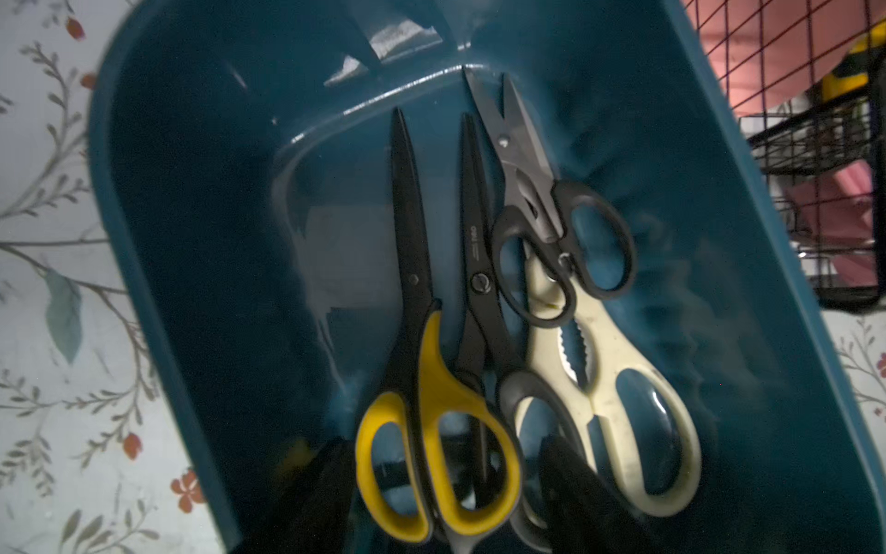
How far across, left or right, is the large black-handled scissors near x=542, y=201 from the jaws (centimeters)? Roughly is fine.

right: 4 cm

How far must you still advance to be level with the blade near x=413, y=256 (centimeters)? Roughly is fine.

6 cm

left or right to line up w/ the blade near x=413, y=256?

left

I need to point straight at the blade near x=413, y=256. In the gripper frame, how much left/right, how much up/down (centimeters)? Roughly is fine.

left: 1 cm and up: 3 cm

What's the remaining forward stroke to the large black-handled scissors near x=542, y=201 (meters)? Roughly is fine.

0.07 m

